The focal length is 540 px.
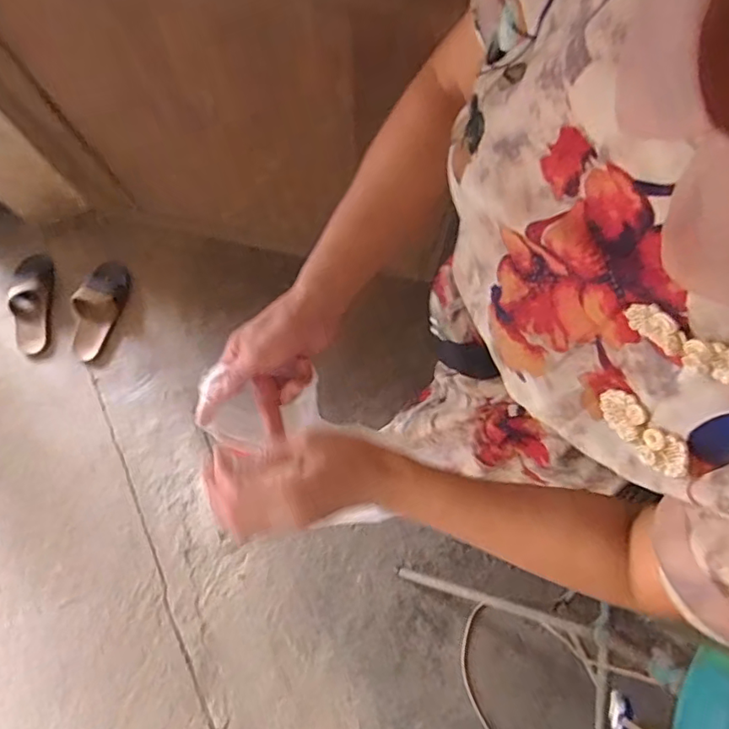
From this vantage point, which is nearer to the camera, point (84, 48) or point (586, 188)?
point (586, 188)

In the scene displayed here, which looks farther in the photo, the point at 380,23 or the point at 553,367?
the point at 380,23

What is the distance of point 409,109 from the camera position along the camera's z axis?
1.374 feet

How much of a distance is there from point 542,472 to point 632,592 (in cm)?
16.3

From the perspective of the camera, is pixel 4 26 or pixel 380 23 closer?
pixel 380 23

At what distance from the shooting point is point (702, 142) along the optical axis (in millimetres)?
168

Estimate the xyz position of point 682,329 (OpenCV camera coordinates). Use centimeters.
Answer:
(12.4, -1.4, 21.1)

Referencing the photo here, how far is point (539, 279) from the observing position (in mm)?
281

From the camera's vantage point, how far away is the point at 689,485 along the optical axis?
0.759 feet

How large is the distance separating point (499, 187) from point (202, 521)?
3.809 ft

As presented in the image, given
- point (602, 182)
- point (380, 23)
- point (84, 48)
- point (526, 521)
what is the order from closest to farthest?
point (602, 182)
point (526, 521)
point (380, 23)
point (84, 48)

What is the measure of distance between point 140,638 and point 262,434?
0.959 m

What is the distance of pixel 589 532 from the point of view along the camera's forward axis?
1.244ft

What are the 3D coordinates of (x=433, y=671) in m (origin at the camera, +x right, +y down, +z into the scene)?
(0.154, 0.686, 1.207)

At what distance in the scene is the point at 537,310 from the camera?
279 mm

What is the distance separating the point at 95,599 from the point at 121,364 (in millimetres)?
545

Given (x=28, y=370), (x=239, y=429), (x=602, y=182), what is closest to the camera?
(x=602, y=182)

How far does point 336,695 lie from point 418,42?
1.236 metres

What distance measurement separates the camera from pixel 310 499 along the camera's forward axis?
1.324 feet

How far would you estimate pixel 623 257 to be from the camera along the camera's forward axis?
0.223m

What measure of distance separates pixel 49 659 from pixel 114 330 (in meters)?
0.755

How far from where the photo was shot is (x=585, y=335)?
26.0 cm

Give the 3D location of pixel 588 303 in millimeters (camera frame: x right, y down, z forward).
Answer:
(104, -28, 251)
